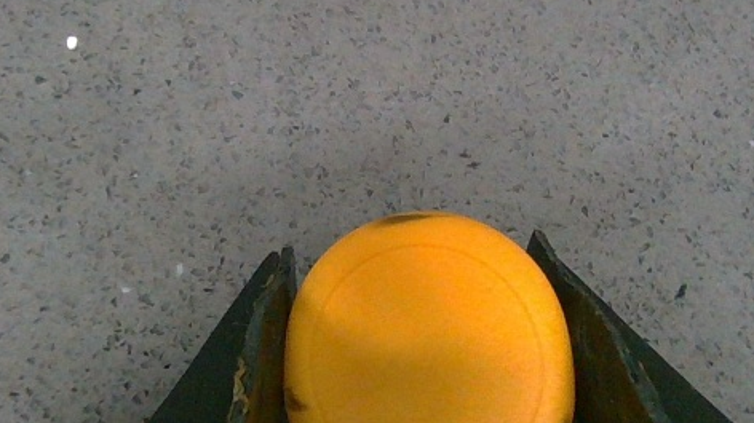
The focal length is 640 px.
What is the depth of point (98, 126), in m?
0.195
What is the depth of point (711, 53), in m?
0.233
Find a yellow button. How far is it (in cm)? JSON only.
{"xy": [428, 355], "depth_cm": 7.7}
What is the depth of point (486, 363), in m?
0.076
